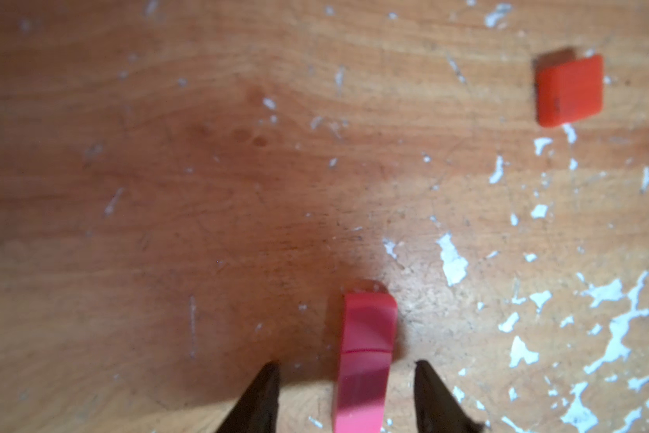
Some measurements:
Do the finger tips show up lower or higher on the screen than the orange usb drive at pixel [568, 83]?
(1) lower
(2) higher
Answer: 1
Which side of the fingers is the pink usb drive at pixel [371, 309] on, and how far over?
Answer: right: 8 mm
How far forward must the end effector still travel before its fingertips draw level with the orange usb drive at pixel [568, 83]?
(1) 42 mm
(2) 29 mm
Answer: 2
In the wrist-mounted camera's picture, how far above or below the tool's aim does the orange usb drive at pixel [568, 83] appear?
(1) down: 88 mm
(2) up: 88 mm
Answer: 2
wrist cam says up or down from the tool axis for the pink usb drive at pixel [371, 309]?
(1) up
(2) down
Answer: 1
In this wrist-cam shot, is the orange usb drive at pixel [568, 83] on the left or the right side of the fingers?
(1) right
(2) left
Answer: 1
